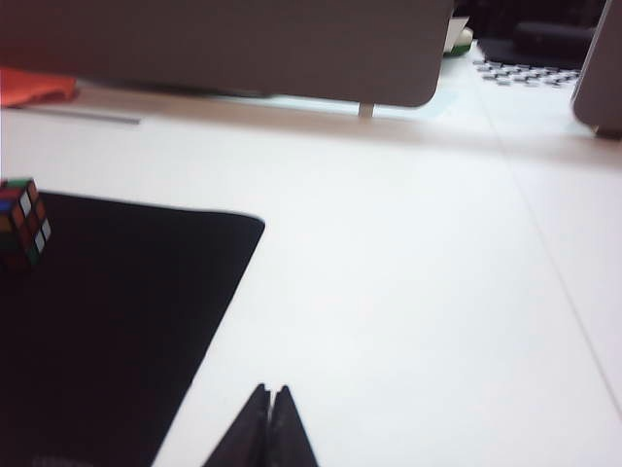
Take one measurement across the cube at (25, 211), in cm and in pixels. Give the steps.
True span ≈ 7.2 cm
Edges: (25, 179), (25, 268)
Apparent span = 268 − 179 = 89 px
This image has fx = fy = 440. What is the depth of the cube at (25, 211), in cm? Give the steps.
Depth = focal length × true span / apparent span = 440 × 7.2 / 89 = 35.6 cm
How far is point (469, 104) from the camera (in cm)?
78.8
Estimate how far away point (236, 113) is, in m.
0.697
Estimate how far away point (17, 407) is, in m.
0.257
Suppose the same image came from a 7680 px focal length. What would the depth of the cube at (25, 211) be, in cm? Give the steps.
Depth = focal length × true span / apparent span = 7680 × 7.2 / 89 = 621.3 cm
